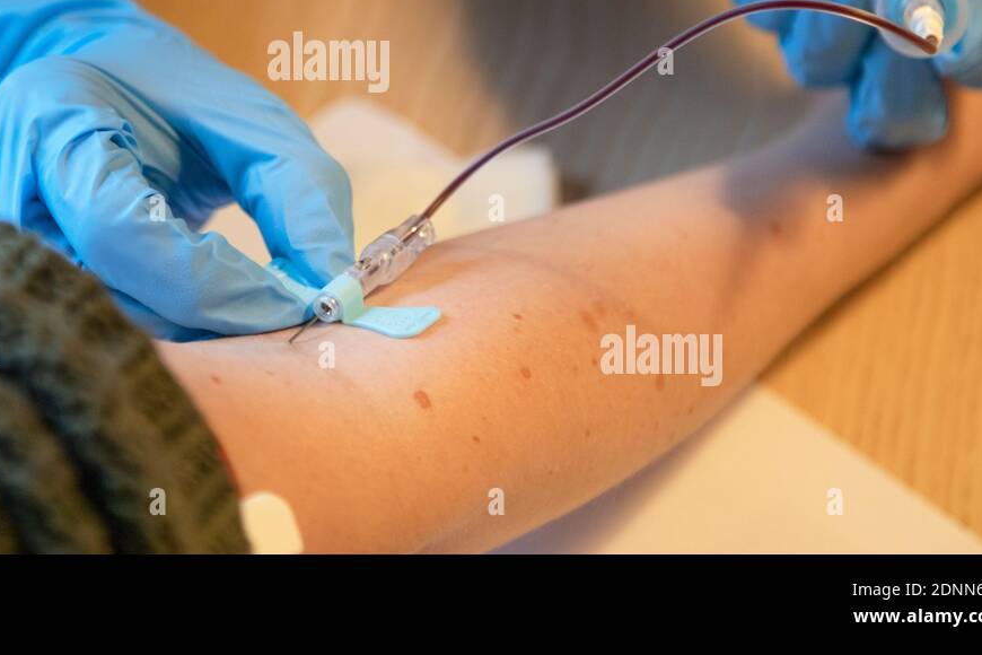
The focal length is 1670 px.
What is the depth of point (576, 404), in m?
0.47
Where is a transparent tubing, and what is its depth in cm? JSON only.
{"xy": [421, 230], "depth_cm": 48.4}
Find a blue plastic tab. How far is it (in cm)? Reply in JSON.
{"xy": [378, 314], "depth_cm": 45.9}
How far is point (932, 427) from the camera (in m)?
0.50
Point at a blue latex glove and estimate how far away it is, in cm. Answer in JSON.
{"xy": [93, 123], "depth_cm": 46.1}
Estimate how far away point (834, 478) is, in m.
0.50
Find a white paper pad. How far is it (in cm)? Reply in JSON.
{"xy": [641, 514], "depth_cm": 49.7}
